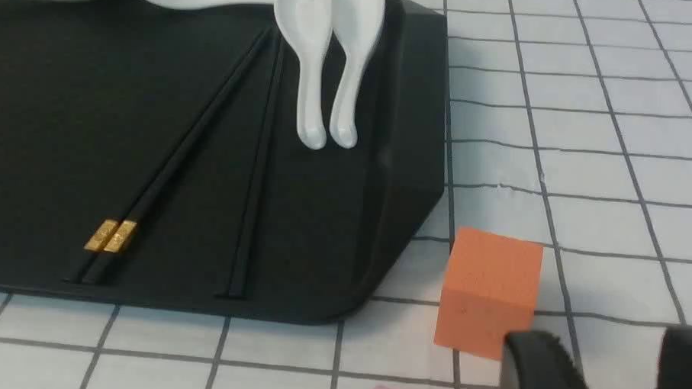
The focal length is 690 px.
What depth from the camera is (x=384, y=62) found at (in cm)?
43.3

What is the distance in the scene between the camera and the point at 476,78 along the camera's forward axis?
1.435 feet

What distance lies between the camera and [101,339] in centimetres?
28.6

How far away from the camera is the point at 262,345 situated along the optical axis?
285mm

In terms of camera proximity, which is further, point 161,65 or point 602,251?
point 161,65

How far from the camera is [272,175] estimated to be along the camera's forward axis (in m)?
0.363

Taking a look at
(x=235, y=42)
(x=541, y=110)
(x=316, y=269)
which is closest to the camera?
(x=316, y=269)

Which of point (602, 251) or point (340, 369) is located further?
point (602, 251)

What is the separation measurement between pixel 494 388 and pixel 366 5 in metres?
0.271

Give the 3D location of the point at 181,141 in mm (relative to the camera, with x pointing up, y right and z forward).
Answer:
(29, -91, 382)

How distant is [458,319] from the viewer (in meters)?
0.273

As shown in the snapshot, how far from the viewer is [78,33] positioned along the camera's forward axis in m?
0.468

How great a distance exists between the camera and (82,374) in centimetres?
27.4

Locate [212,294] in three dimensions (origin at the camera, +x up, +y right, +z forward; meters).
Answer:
(-0.044, -0.059, 0.301)

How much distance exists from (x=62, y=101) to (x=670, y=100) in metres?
0.361

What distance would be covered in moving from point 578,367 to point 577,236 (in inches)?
3.03

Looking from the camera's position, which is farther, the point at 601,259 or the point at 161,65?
the point at 161,65

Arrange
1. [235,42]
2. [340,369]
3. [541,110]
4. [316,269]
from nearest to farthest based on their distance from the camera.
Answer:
[340,369] → [316,269] → [541,110] → [235,42]

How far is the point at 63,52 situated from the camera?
1.474 feet

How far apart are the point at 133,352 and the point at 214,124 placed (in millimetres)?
154

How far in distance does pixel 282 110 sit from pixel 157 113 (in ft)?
0.237

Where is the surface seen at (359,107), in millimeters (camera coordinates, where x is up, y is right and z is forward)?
(50, 8, 404)

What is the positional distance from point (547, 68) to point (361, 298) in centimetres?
23.2
